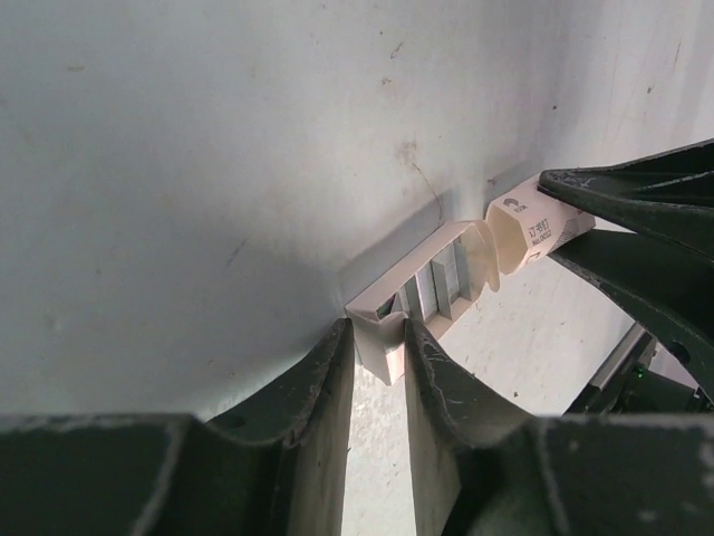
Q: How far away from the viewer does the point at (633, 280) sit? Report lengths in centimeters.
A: 18.4 cm
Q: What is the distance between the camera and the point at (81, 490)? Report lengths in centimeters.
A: 3.2 cm
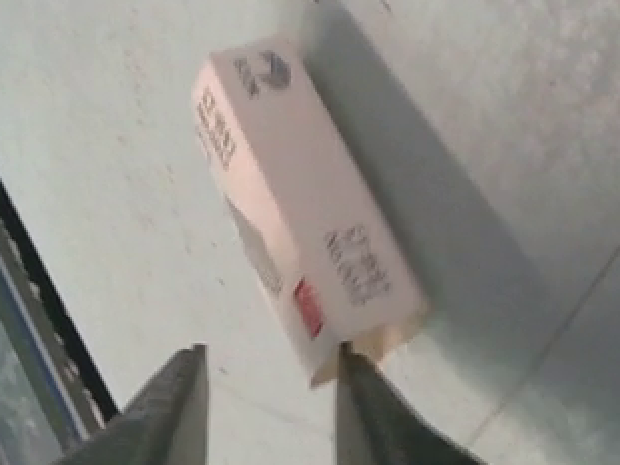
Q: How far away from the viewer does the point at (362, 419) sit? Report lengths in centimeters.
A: 11.3 cm
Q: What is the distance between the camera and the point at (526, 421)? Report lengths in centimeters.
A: 13.7 cm
